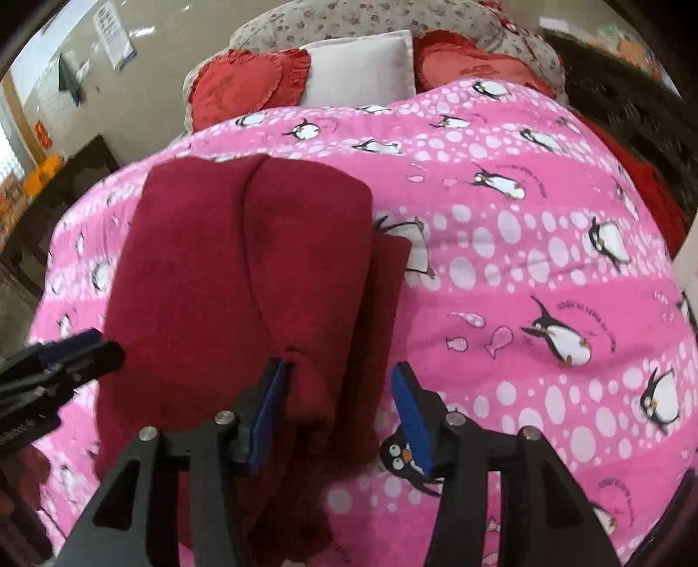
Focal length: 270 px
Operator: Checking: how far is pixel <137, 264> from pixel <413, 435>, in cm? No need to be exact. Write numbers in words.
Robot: Nineteen centimetres
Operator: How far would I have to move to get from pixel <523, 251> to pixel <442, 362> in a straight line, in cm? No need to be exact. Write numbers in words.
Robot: Ten centimetres
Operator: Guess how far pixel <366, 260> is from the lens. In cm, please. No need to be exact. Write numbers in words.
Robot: Fourteen centimetres
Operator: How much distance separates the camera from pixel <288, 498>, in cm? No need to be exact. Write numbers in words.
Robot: Eleven centimetres
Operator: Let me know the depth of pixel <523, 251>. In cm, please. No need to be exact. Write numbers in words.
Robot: Sixteen centimetres
